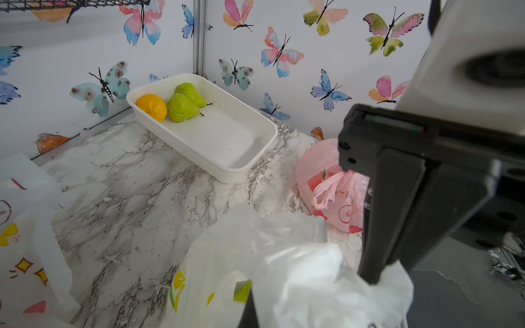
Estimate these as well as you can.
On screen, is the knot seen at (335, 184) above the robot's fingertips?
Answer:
Yes.
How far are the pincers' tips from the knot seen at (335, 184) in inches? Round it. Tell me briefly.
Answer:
I estimate 14 in.
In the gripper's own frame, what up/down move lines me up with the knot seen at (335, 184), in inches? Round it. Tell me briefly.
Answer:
It's 5 in down.
